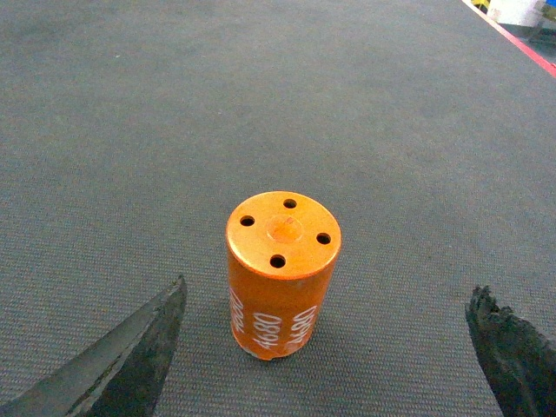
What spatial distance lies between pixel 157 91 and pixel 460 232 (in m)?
0.324

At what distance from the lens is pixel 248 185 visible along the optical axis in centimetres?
27.0

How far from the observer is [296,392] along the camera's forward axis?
6.58 inches

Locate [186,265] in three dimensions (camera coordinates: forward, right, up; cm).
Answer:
(21.2, -6.0, -3.0)

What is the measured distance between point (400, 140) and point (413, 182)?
69 mm

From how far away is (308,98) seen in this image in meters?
0.394

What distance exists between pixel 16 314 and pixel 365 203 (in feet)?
0.748

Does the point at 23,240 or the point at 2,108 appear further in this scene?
the point at 2,108

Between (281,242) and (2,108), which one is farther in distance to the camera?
(2,108)

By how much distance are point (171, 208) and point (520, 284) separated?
239 millimetres

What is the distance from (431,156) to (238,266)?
0.871 ft

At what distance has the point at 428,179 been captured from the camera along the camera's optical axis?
300mm

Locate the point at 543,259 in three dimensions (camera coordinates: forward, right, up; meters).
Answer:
(0.245, 0.182, -0.031)

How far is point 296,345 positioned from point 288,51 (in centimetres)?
44.7

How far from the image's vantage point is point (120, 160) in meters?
0.279

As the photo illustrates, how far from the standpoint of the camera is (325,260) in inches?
4.97

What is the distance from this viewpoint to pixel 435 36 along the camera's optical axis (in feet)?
2.086

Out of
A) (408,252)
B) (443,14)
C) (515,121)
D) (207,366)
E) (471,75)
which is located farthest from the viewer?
(443,14)

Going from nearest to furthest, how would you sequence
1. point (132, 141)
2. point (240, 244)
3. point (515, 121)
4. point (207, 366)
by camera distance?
point (240, 244) < point (207, 366) < point (132, 141) < point (515, 121)

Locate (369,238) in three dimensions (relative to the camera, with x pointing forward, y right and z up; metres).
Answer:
(0.243, 0.058, -0.016)

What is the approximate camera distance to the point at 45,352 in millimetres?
169

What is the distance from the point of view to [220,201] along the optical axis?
255mm

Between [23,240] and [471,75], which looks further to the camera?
[471,75]
